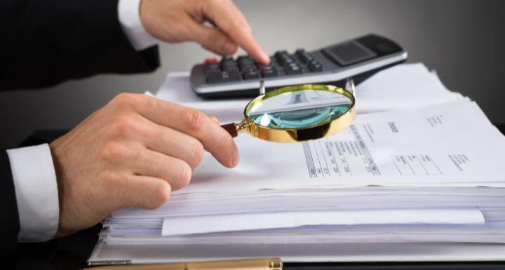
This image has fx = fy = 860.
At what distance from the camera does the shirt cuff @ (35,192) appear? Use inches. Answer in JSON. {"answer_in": 28.1}
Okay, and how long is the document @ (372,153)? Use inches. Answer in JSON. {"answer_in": 11.3}
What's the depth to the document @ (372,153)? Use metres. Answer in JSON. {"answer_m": 0.743}
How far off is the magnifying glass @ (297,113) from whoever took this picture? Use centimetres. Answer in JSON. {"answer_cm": 74.5}
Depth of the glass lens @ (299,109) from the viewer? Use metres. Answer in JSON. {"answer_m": 0.753}
